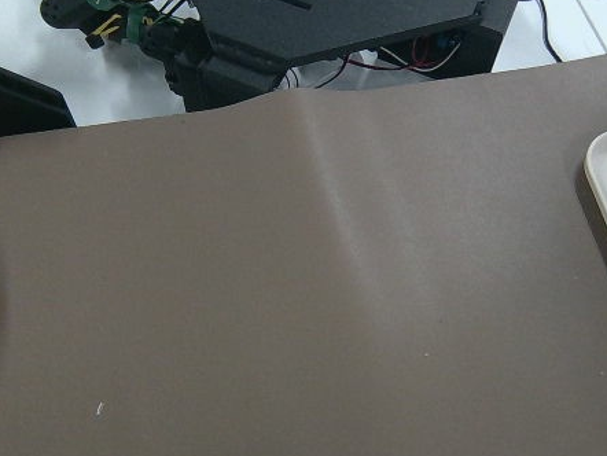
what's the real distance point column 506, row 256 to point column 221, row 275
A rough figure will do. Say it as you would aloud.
seven inches
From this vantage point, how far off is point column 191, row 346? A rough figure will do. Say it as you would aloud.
fifteen inches
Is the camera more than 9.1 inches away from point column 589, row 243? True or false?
true
